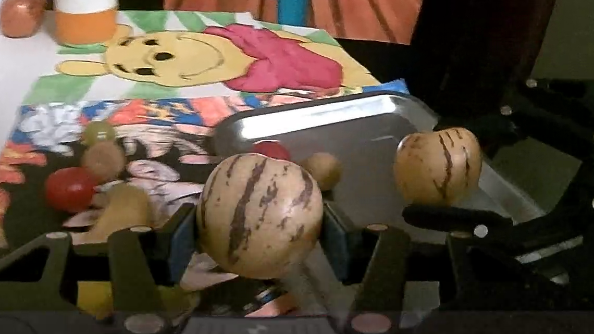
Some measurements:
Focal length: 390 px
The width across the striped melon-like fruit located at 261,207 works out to 0.045 metres.
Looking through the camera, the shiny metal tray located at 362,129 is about 0.330 metres away.
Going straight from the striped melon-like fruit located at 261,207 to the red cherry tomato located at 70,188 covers 0.132 metres.
